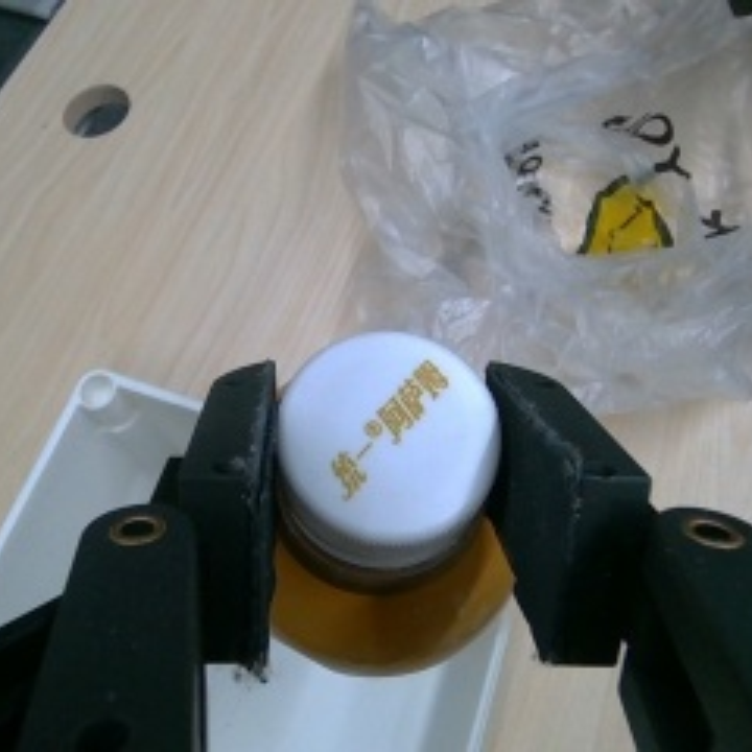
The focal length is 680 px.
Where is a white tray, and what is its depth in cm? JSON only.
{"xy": [321, 709], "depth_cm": 31.5}
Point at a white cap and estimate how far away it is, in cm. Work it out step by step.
Position in the image: (390, 415)
Opposite edges: (280, 451), (496, 451)
Span in pixels = 496 - 280 = 216 px
Real span ~ 2.8 cm
Depth = focal length * real span / span in pixels = 680 * 2.8 / 216 = 8.8 cm
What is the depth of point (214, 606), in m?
0.076
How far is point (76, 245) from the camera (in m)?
0.437
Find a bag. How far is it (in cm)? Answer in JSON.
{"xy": [596, 180], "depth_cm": 40.3}
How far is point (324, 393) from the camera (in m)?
0.091
